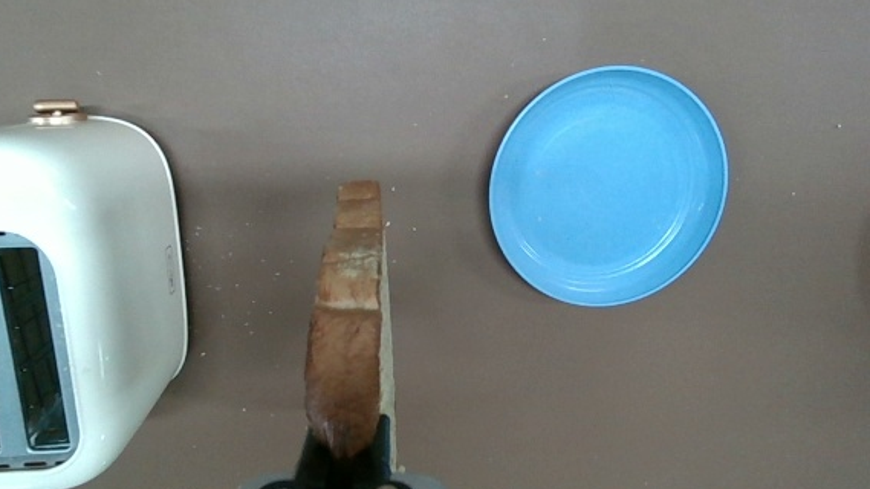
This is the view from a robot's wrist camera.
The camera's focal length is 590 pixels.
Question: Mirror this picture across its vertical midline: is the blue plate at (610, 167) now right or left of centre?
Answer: left

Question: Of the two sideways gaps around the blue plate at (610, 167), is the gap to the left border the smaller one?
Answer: no

